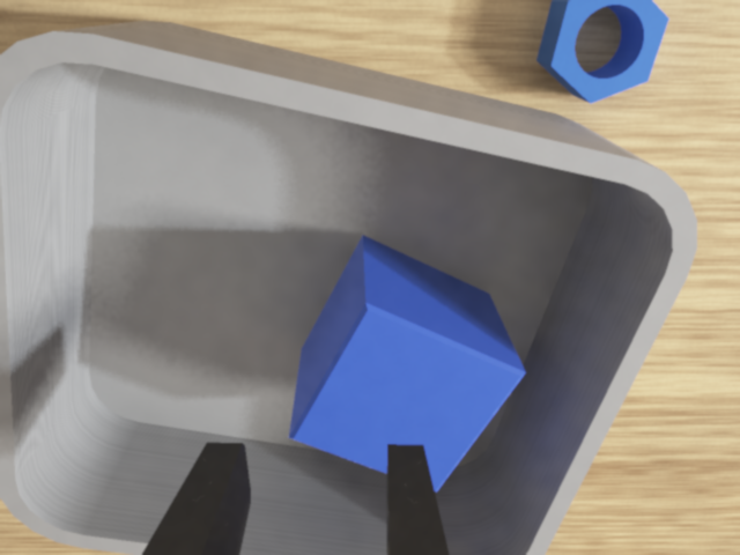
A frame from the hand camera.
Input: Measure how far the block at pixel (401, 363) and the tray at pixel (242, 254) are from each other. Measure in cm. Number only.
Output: 4.8
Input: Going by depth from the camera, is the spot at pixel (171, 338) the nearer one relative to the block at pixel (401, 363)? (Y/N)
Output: N.
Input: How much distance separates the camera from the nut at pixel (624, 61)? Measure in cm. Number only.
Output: 11.3
